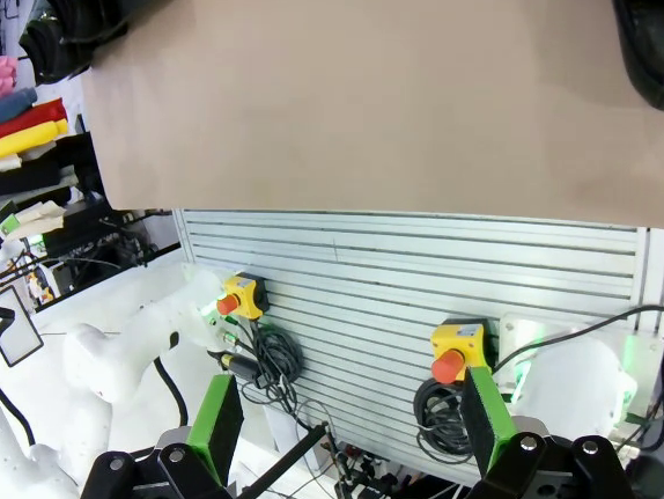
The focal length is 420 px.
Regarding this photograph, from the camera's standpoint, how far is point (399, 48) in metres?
0.381

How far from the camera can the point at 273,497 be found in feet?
3.514

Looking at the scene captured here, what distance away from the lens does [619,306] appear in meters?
0.448

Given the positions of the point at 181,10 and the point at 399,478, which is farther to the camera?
the point at 399,478

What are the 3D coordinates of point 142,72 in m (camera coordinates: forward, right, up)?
(0.664, -0.344, 0.321)

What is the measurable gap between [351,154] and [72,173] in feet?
6.159

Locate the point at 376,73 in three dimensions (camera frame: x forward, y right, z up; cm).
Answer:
(40.6, 4.5, 18.2)

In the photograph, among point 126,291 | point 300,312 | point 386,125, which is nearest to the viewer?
point 386,125

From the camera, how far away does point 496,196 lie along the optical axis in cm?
38.0

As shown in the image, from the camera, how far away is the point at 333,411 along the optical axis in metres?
0.914

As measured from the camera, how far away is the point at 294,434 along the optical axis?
1.070 m

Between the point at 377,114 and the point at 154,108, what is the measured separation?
458mm

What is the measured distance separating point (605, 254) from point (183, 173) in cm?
65.7

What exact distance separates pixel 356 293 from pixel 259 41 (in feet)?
1.457

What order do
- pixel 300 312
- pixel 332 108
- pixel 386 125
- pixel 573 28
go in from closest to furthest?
pixel 573 28, pixel 386 125, pixel 332 108, pixel 300 312

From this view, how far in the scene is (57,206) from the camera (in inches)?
68.75

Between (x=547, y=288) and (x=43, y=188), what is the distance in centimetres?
205.9

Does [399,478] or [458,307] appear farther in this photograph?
[399,478]

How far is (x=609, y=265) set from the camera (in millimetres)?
443

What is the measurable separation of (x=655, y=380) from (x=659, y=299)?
0.115 m

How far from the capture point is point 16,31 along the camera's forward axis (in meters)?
3.305

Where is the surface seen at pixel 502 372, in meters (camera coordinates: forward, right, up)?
(0.577, 0.256, -0.184)

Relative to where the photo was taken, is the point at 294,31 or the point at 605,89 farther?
the point at 294,31
